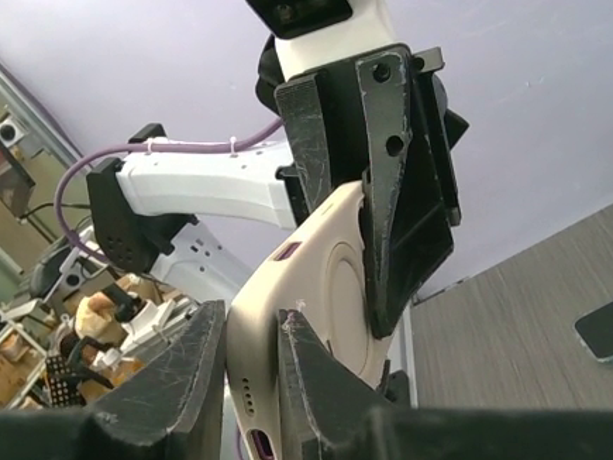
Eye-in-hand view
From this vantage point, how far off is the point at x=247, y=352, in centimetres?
13.8 cm.
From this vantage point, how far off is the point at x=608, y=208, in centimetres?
72.4 cm.
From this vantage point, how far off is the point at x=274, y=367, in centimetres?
13.9 cm.
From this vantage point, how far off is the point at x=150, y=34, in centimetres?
76.3 cm.
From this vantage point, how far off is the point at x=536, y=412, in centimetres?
3.5 cm.
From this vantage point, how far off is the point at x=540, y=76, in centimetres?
73.8 cm.
